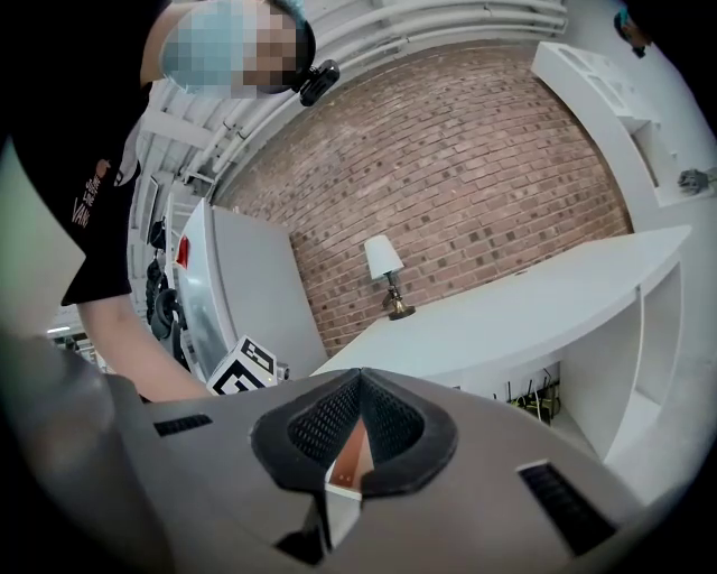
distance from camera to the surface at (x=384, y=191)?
approximately 88.5 centimeters
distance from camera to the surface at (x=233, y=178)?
approximately 147.9 centimeters
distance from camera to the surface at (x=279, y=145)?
approximately 118.6 centimeters
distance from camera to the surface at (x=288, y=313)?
approximately 85.2 centimeters
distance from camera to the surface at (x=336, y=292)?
approximately 103.2 centimeters
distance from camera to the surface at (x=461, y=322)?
approximately 44.2 centimeters
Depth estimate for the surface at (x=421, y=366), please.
approximately 31.8 centimeters
